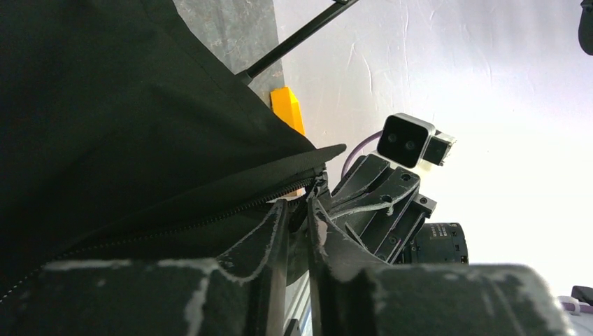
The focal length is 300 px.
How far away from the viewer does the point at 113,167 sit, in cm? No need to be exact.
19 cm.
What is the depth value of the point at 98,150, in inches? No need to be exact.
7 in.
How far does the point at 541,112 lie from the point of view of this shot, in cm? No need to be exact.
54 cm.
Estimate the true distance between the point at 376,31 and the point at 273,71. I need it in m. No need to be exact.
0.22 m.
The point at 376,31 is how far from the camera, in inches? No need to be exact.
23 in.
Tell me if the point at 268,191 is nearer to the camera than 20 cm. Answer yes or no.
Yes.
